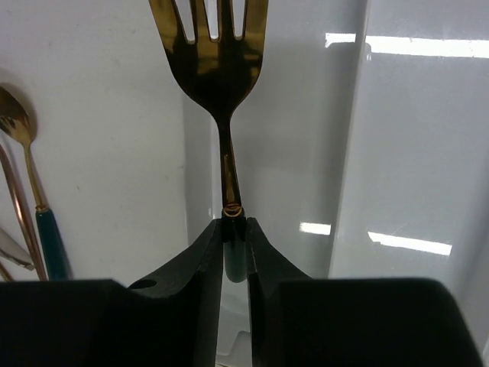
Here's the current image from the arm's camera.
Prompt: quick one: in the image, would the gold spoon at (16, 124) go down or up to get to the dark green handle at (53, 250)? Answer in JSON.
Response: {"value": "down"}

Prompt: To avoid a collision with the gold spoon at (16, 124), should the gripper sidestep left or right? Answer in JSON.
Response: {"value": "right"}

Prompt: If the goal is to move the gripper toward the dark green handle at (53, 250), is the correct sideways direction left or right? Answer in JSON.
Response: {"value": "left"}

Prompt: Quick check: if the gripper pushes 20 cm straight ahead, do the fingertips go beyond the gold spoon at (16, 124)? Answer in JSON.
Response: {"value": true}

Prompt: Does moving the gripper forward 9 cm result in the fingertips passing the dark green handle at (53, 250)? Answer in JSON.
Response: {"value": true}

